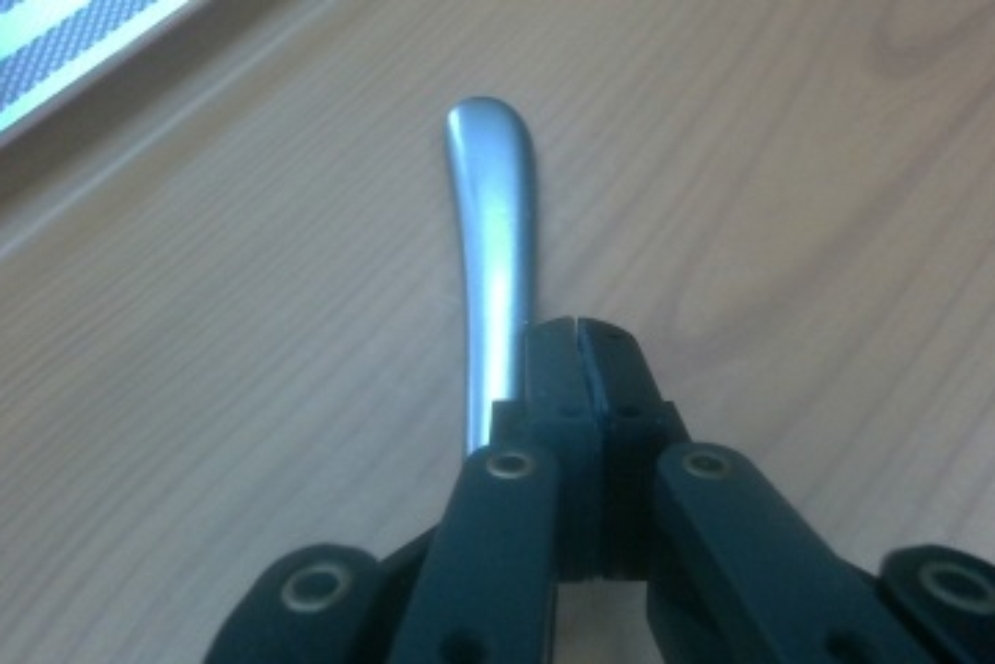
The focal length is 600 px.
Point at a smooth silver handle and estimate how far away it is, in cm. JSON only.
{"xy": [493, 208], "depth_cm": 12.3}
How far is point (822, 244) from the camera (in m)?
0.130
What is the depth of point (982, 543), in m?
0.112
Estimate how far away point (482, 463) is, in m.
0.071
